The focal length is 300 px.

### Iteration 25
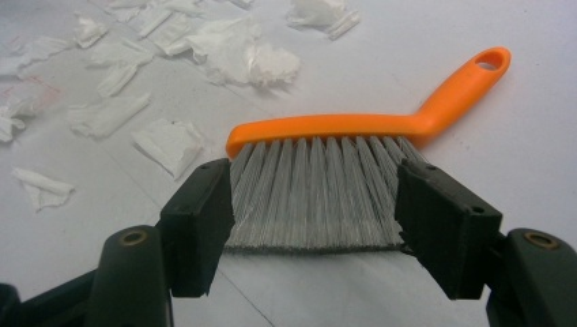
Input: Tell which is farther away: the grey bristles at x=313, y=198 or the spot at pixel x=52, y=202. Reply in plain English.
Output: That would be the spot at pixel x=52, y=202.
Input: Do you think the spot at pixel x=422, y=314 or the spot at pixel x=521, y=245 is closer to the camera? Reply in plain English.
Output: The closer one is the spot at pixel x=521, y=245.

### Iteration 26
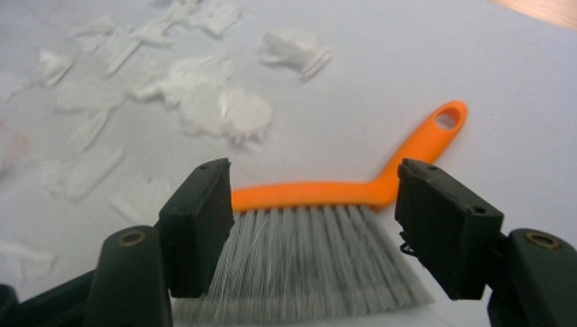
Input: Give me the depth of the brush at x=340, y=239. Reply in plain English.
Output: Close to 17.5cm.
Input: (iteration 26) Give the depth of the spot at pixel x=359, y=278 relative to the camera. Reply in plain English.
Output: Approximately 16.7cm.
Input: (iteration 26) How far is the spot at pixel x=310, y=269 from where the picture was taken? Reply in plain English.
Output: That's 16.7cm.

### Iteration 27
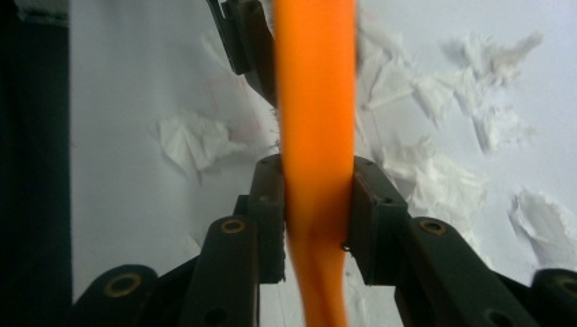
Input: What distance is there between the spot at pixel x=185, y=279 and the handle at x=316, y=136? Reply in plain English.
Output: 5.0cm
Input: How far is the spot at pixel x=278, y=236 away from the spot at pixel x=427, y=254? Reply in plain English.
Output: Straight line: 3.5cm.

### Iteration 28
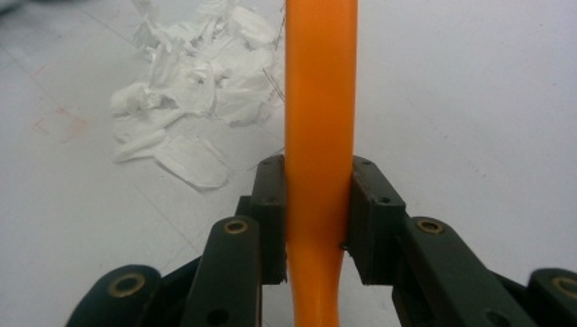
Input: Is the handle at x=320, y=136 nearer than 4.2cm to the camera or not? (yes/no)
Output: no
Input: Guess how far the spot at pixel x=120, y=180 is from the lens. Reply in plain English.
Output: 20.8cm, roughly.
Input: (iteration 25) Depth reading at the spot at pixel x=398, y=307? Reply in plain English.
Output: The camera is 13.3cm from the spot at pixel x=398, y=307.
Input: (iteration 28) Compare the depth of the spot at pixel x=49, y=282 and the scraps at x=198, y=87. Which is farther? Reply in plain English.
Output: The scraps at x=198, y=87, by depth.
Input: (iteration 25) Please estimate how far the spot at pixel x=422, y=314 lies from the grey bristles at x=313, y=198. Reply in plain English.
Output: Just about 7.1cm.
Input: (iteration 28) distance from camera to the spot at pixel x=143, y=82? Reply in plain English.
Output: 26.5cm, roughly.
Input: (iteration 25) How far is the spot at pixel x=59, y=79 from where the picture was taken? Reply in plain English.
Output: It's 24.2cm away.
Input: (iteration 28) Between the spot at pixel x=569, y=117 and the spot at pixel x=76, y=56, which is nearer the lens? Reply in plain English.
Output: I'd say the spot at pixel x=569, y=117.
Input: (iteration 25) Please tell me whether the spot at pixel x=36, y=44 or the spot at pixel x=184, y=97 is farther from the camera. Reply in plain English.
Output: The spot at pixel x=36, y=44 lies farther out.
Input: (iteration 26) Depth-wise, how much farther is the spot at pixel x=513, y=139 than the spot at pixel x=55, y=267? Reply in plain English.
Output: The spot at pixel x=513, y=139 is farther by 4.2cm.
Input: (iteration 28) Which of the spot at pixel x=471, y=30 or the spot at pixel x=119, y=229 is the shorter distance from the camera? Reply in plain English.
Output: The spot at pixel x=119, y=229 is in front.
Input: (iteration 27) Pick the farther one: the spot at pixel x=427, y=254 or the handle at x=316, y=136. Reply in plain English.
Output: It's the handle at x=316, y=136.
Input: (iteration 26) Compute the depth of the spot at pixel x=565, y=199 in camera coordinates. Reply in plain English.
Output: I'd estimate 20.2cm.
